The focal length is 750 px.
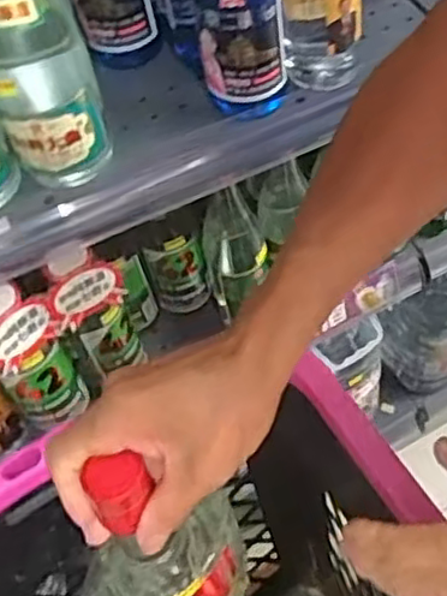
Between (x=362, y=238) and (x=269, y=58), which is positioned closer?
(x=362, y=238)

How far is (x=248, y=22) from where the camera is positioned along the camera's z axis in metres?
0.52

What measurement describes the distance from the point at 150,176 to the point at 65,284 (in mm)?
158

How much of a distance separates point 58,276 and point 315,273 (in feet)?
1.17

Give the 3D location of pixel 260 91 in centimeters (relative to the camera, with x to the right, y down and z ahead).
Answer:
(2.8, -16.1, 57.2)

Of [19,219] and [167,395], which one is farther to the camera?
[19,219]

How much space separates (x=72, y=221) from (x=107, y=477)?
0.25 metres

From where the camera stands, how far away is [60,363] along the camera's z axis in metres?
0.77

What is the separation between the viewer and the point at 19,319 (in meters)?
0.69

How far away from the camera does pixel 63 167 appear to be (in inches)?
22.08

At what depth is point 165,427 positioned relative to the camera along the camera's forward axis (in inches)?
15.46

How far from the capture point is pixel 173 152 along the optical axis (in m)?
0.59

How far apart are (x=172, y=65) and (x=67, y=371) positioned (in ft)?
1.06

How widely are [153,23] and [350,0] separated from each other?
0.573 feet

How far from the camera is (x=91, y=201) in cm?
58.5

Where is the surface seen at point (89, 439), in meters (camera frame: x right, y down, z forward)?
(-0.064, 0.068, 0.395)

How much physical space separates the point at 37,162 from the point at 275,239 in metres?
0.29

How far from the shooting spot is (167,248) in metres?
0.79

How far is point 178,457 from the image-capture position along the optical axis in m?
0.39

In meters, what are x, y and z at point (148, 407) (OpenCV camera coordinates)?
(-0.036, 0.053, 0.392)
